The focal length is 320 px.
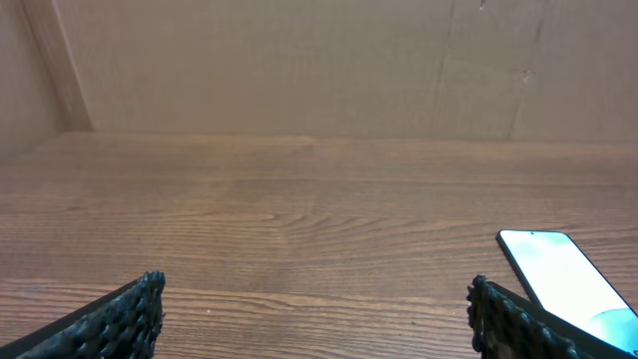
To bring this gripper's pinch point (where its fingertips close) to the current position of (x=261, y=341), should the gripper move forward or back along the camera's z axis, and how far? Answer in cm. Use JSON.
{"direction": "forward", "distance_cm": 16.6}

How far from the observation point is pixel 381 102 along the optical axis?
588 millimetres

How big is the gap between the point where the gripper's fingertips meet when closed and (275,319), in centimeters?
20.7

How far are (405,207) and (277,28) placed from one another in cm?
36.4

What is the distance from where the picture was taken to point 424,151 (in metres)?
0.566

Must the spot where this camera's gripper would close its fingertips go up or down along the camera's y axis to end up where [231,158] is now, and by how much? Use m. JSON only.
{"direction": "up", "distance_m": 0.071}

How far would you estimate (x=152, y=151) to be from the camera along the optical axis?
57.5cm

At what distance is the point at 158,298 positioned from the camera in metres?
0.094

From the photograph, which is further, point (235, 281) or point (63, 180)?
point (63, 180)

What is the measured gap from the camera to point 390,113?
59.7 cm

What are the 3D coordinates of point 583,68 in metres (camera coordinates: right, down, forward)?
(0.444, -0.188, 0.540)

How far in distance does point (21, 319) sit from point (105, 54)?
0.478m

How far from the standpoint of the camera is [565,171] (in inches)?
19.64

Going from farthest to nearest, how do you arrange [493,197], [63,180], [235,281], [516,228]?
1. [63,180]
2. [493,197]
3. [516,228]
4. [235,281]

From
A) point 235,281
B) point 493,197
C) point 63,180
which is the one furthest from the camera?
point 63,180

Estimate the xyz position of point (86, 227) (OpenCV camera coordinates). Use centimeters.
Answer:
(-28.3, 5.8, 38.9)

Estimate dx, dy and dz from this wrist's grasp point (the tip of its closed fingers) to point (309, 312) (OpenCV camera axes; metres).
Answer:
(-0.008, 0.083, 0.190)

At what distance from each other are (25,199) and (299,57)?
18.01 inches

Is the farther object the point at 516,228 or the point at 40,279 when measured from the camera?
the point at 516,228

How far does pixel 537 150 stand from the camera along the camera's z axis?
0.567 m

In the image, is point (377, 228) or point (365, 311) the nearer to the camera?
point (365, 311)

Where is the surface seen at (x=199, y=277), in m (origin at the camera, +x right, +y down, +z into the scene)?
(-0.119, 0.097, 0.320)

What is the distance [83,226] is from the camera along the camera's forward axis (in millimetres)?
391

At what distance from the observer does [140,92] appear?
61.0 cm

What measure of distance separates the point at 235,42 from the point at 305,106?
16.2 cm

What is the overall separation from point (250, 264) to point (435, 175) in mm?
308

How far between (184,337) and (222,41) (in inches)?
18.69
